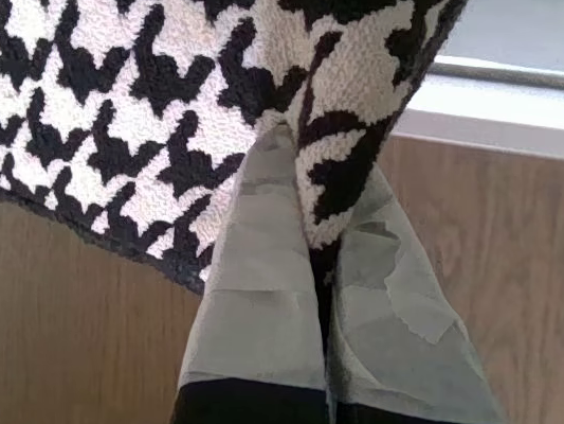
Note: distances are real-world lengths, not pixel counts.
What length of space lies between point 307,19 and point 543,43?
21.4cm

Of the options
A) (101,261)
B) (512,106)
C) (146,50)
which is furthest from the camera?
(101,261)

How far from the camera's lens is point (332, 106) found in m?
0.116

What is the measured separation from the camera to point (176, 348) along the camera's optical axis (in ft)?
1.353

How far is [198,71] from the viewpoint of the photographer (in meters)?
0.137

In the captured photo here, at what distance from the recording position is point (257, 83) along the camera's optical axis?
0.131 metres

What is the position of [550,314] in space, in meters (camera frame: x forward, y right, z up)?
(0.370, 0.141, -0.054)

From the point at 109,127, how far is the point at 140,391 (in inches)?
12.01

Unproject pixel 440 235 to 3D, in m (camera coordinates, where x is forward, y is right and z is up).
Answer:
(0.378, 0.085, -0.013)

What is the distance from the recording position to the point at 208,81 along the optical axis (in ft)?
0.448

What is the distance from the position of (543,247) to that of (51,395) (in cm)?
31.7

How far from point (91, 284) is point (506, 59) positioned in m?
0.272

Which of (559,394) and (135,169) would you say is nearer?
(135,169)

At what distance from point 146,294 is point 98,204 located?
0.258 m

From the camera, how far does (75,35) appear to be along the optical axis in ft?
0.493

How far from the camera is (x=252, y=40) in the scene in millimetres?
129

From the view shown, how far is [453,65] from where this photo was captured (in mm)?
310

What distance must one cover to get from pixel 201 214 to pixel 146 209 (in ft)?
0.052

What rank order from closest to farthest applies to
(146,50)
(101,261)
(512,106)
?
1. (146,50)
2. (512,106)
3. (101,261)

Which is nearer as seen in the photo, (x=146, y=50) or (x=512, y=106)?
(x=146, y=50)

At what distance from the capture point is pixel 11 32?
0.525ft

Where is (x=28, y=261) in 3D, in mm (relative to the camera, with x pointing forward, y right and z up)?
(434, -166, -32)
